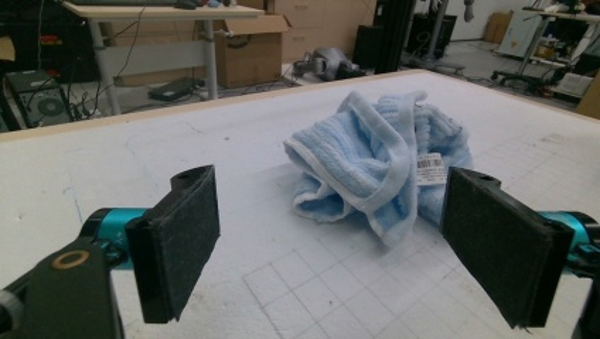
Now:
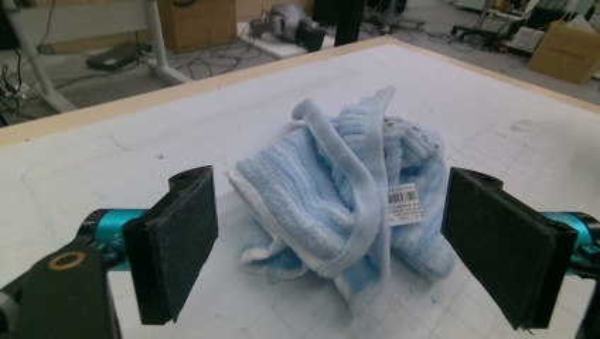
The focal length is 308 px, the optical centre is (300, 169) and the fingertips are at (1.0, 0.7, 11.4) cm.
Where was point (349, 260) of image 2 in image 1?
[383, 197]
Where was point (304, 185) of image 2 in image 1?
[348, 147]
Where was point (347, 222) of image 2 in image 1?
[382, 168]
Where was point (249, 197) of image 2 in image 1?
[303, 154]
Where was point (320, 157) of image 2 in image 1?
[361, 132]
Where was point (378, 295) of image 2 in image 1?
[406, 237]
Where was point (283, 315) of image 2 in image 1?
[326, 245]
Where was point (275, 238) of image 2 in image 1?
[322, 183]
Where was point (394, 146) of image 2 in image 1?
[423, 122]
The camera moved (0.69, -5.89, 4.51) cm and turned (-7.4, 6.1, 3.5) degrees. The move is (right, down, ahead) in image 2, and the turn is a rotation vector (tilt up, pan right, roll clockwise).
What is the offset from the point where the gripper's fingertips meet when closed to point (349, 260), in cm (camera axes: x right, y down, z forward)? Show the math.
In image 1: (383, 197)
Lens distortion: small
Corrected for the turn = (383, 197) rotated by (7.4, -6.1, -3.5) degrees = (349, 153)
Shift in y = 153 − 260 = -107 px
Pixels from centre = 153 − 169 = -16 px
Depth = (focal length × move down − pixels from centre × move ahead) ÷ shift = (308 × (-5.89) − (-16) × 4.51) ÷ (-107) = (-1814.12 − (-72.16)) ÷ (-107) = -1741.96 ÷ (-107) = 16.3 cm
Right of the camera = (x − centre x) × depth ÷ focal length = (349 − 300) × 16.3 ÷ 308 = 2.6 cm
Down from the camera = (y − centre y) × depth ÷ focal length = (260 − 169) × 16.3 ÷ 308 = 4.8 cm
From the fingertips = (right, down, depth) − fingertips = (2.6, 4.8, 16.3) − (1.0, 0.7, 11.4) = (1.6, 4.1, 4.9) cm
Between the fingers? no
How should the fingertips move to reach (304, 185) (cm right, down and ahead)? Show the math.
In image 1: (348, 147)
Lens distortion: small
Corrected for the turn = (348, 147) rotated by (7.4, -6.1, -3.5) degrees = (313, 105)
Shift in y = 105 − 185 = -80 px
Pixels from centre = 105 − 169 = -64 px
Depth = (focal length × move down − pixels from centre × move ahead) ÷ shift = (308 × (-5.89) − (-64) × 4.51) ÷ (-80) = (-1814.12 − (-288.64)) ÷ (-80) = -1525.48 ÷ (-80) = 19.1 cm
Right of the camera = (x − centre x) × depth ÷ focal length = (304 − 300) × 19.1 ÷ 308 = 0.2 cm
Down from the camera = (y − centre y) × depth ÷ focal length = (185 − 169) × 19.1 ÷ 308 = 1.0 cm
From the fingertips = (right, down, depth) − fingertips = (0.2, 1.0, 19.1) − (1.0, 0.7, 11.4) = (-0.8, 0.3, 7.7) cm
Between the fingers? no
